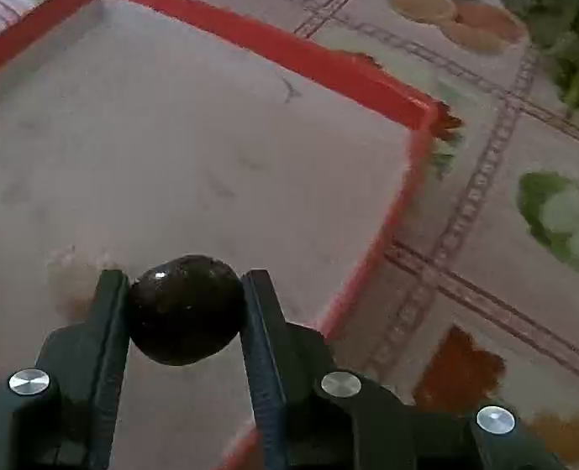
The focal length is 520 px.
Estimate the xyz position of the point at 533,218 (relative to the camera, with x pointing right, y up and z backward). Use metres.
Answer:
(0.108, 0.003, -0.210)

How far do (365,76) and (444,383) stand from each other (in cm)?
12.5

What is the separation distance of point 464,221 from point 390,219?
0.057 m

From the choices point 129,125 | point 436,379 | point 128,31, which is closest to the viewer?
point 436,379

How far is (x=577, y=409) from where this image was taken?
0.167m

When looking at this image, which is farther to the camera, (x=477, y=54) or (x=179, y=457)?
(x=477, y=54)

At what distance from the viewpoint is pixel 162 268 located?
11.1 centimetres

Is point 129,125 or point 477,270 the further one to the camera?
point 129,125

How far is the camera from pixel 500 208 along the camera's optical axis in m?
0.212

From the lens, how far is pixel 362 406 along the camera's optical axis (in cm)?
8.0

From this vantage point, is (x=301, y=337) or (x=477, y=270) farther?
(x=477, y=270)

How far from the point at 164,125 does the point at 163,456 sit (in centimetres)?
13.9

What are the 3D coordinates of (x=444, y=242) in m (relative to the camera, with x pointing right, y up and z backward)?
(0.062, -0.005, -0.202)

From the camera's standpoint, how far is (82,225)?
18.8 cm

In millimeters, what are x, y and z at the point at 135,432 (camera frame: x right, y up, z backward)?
(-45, -64, -150)

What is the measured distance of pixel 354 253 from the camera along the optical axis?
193 millimetres

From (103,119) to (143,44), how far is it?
56 mm

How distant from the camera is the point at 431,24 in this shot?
28.1cm

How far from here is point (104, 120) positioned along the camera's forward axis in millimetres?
217

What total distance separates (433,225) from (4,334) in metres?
0.168

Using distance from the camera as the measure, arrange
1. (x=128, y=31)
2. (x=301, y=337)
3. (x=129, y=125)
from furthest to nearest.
(x=128, y=31)
(x=129, y=125)
(x=301, y=337)

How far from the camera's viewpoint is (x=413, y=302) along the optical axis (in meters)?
0.187

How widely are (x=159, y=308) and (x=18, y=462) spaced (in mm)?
51
